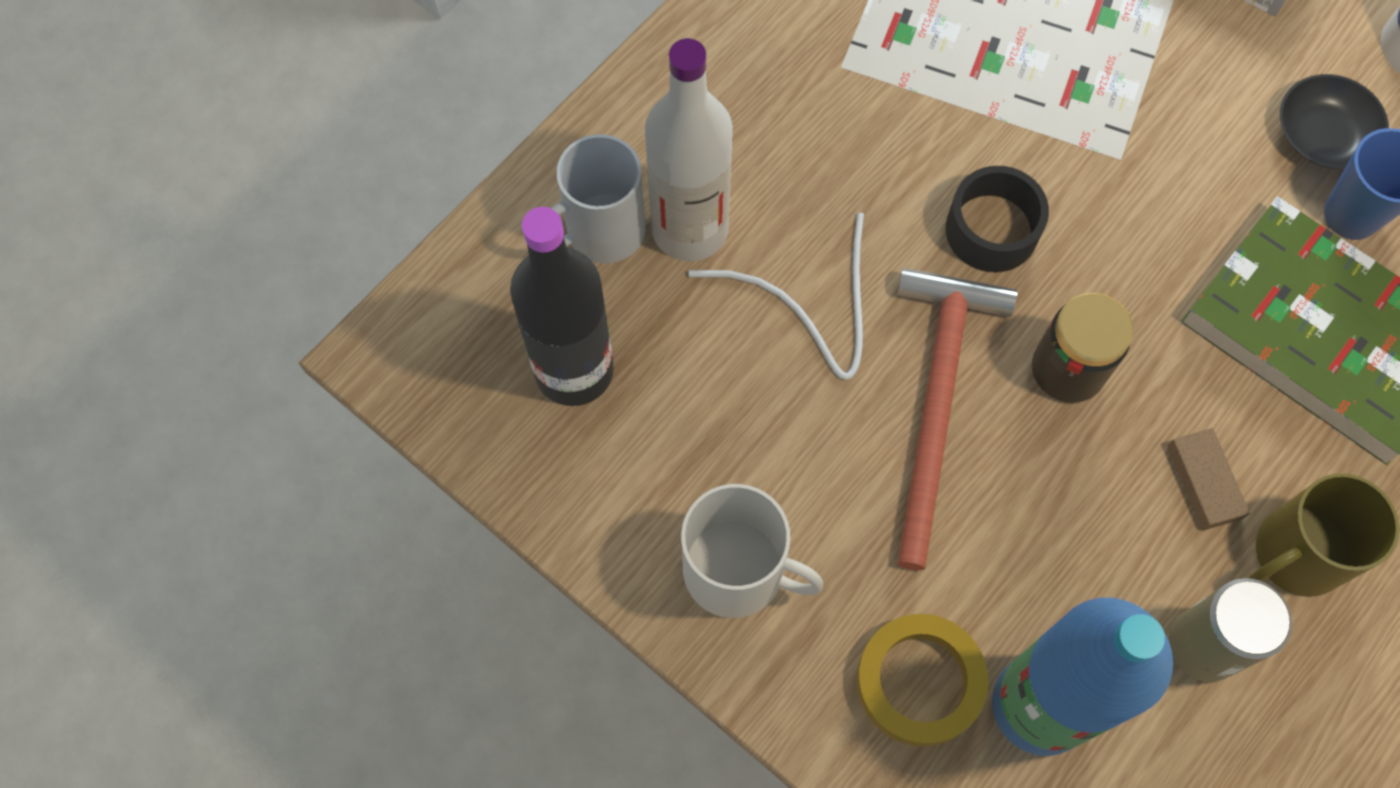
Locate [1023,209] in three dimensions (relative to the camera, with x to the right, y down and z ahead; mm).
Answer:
(318, -182, 1452)

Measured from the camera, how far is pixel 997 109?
1.496 metres

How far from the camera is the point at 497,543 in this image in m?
2.252

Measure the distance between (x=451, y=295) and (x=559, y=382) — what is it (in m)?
0.172

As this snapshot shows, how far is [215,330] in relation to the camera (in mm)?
2374

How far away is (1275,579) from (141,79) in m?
2.038

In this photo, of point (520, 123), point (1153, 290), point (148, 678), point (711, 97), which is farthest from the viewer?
point (520, 123)

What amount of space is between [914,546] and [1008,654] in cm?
12.6

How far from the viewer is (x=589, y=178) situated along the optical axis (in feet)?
4.668

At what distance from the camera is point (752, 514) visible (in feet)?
4.285

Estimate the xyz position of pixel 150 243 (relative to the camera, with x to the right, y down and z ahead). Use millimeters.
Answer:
(-905, -248, 2428)

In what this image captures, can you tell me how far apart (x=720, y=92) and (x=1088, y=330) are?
1.499 ft

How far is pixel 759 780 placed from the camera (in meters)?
2.130

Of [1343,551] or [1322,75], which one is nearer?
[1343,551]

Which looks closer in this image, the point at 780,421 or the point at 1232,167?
the point at 780,421

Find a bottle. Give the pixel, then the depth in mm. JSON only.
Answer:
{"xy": [1083, 677], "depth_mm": 1046}

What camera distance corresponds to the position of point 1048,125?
4.888 feet

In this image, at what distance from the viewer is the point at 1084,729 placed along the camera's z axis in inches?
44.05
